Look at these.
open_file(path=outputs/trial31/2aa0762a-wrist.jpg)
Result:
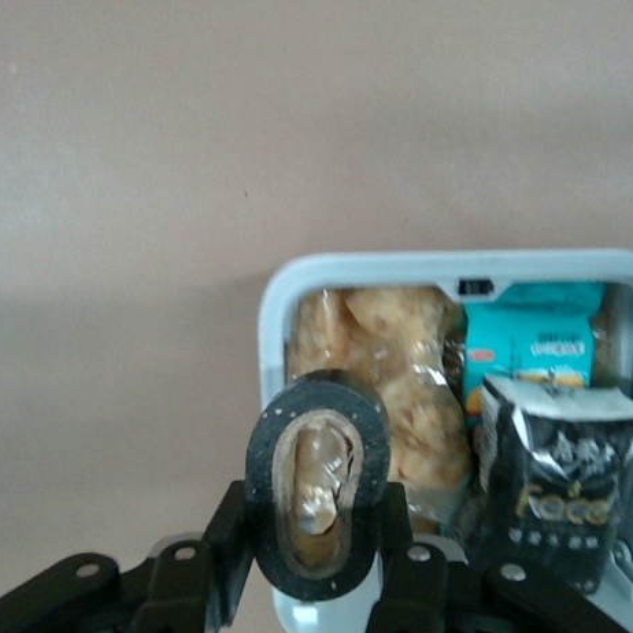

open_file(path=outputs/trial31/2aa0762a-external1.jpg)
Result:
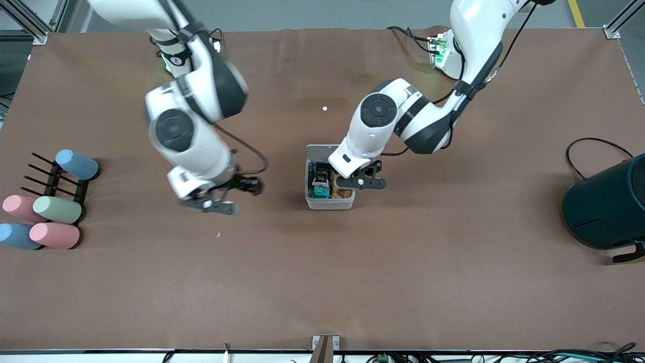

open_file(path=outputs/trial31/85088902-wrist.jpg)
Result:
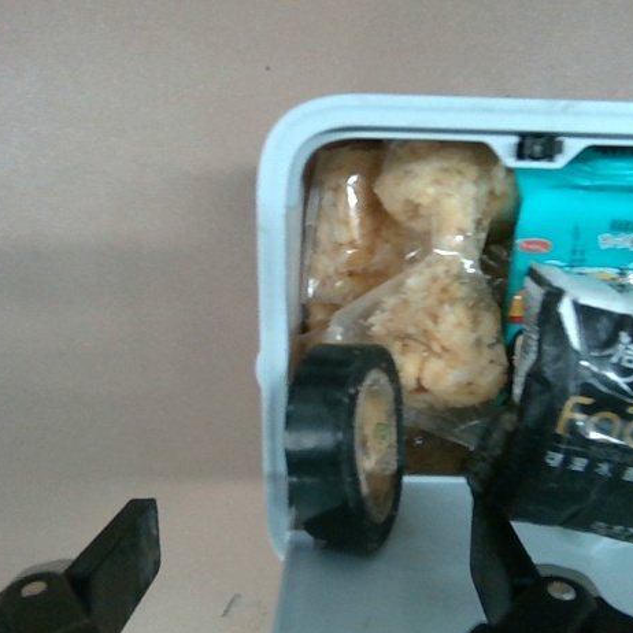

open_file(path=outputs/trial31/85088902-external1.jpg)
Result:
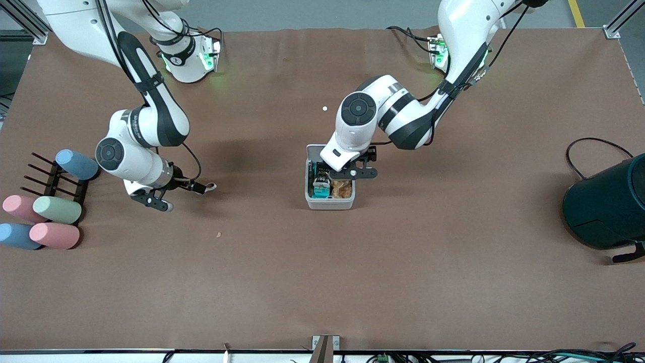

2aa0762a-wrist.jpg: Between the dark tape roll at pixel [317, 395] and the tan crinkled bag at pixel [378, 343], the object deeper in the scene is the tan crinkled bag.
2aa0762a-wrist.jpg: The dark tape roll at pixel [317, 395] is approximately 3.8 centimeters in width.
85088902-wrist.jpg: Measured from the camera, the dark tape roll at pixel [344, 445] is 14.3 centimeters away.
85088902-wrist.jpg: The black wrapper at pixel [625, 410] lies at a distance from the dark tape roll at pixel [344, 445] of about 7.7 centimeters.
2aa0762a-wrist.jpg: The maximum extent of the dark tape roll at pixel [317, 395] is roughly 6.2 centimeters.
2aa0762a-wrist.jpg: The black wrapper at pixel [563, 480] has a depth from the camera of 18.1 centimeters.
